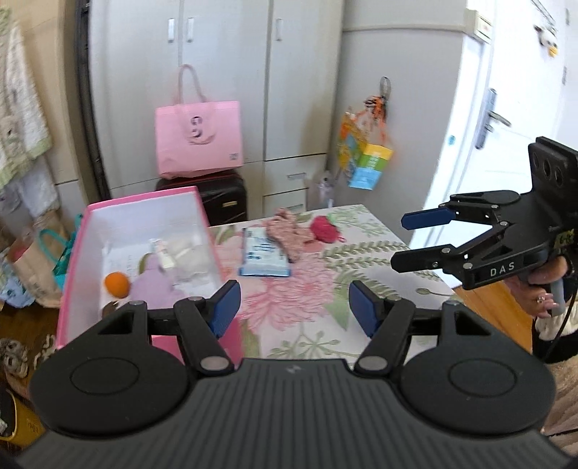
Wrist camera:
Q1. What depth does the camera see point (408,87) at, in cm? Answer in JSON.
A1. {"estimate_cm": 78.6}

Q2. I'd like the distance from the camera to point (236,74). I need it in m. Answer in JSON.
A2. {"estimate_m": 0.934}

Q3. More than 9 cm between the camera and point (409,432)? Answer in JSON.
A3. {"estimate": false}

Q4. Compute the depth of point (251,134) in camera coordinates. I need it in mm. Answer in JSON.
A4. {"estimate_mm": 1117}

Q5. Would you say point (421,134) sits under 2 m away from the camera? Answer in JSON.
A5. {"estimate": true}

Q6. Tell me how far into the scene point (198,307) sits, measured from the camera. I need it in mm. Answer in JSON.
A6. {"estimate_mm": 100}

